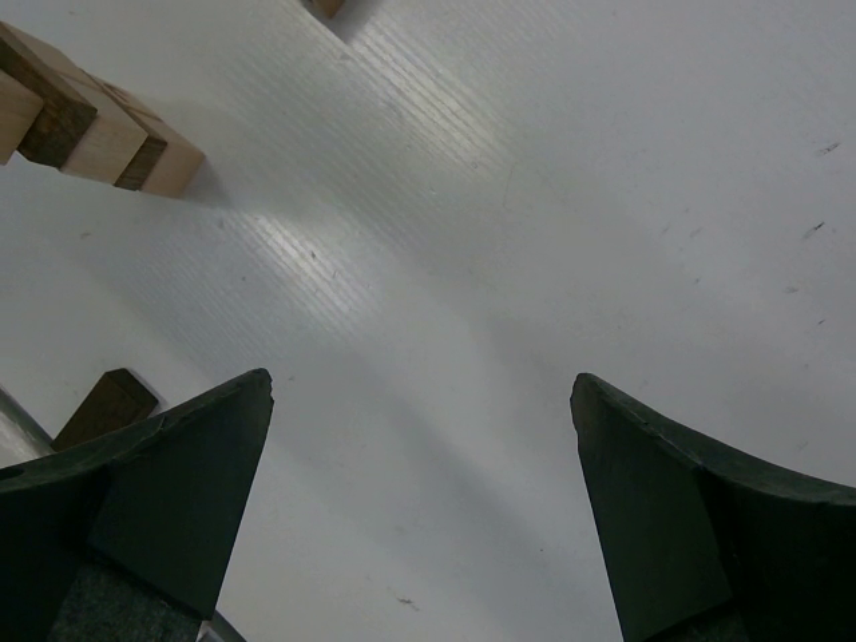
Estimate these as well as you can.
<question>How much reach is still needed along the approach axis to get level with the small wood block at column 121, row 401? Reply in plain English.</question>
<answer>Along the tool axis, the small wood block at column 121, row 401 sits beyond the tool tip by 6.6 cm.</answer>
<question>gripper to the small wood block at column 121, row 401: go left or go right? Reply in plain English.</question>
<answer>To bring the tool in line with the small wood block at column 121, row 401, nudge it left.</answer>
